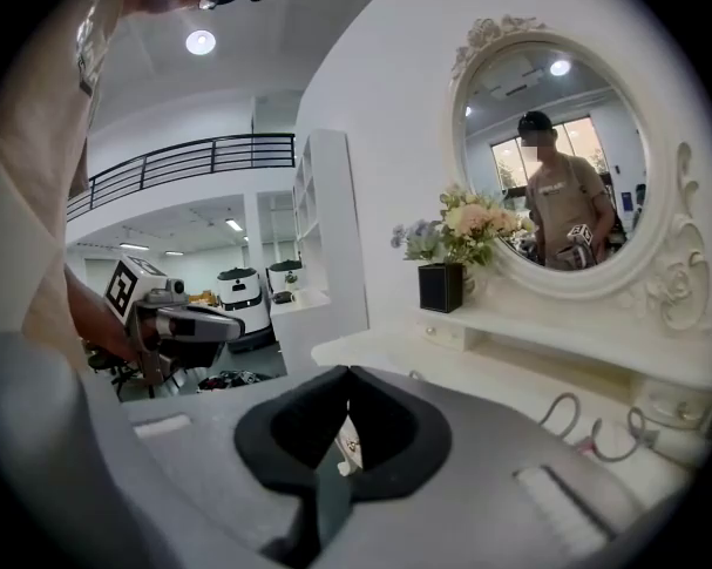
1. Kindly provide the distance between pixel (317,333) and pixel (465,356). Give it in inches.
Approximately 36.1 inches.
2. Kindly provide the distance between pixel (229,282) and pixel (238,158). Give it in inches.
Approximately 96.0 inches.
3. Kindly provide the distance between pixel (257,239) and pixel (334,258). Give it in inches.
Approximately 92.7 inches.
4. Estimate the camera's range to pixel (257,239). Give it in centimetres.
Approximately 276.1 centimetres.
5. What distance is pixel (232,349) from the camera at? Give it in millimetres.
Approximately 2042 millimetres.
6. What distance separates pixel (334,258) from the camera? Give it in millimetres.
Approximately 1114 millimetres.
